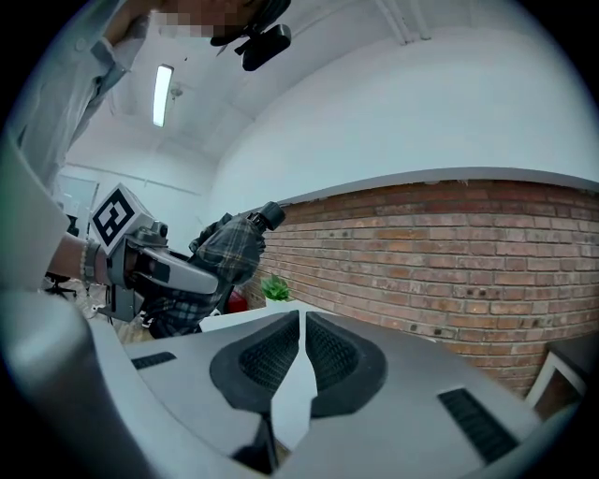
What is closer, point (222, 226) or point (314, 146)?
point (222, 226)

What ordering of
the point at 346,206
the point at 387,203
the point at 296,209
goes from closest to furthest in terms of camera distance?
1. the point at 387,203
2. the point at 346,206
3. the point at 296,209

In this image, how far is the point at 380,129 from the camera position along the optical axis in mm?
564

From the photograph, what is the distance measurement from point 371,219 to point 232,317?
87.4cm

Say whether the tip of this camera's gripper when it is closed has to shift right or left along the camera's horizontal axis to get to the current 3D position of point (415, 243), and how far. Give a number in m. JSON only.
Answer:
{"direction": "right", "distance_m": 0.534}

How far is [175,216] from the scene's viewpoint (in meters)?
2.657

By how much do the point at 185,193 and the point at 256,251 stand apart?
12.918 ft

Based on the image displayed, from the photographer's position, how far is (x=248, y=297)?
1531 millimetres

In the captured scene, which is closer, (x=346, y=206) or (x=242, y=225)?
(x=242, y=225)

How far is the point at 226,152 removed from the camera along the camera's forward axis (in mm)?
2872

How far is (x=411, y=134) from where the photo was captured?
0.460 metres

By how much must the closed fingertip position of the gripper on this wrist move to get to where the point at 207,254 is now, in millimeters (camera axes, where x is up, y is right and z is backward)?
(34, -118, -64)

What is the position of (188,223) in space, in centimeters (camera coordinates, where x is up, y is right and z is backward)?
(39.7, -266.1, -285.3)

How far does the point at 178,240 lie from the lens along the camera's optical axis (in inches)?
105.48

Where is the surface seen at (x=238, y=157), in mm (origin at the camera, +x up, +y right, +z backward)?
(1385, -1043, -2075)

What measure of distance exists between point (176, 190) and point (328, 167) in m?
3.728

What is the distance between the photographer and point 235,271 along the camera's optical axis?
0.184 meters

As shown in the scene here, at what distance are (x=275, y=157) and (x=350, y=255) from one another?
109.0 centimetres

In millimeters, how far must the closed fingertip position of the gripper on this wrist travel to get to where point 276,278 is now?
645

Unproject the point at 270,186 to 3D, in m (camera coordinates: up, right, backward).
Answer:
(0.462, -0.253, -1.171)

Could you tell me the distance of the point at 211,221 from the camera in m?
2.659

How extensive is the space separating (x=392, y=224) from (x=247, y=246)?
0.696 m

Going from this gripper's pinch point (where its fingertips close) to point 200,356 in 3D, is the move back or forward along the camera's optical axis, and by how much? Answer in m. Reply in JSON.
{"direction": "back", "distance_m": 0.064}

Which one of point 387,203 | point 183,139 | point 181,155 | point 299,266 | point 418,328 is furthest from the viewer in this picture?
point 181,155

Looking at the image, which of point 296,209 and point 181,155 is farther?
point 181,155

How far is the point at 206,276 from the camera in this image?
15.5 cm

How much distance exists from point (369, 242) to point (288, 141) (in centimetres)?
107.3
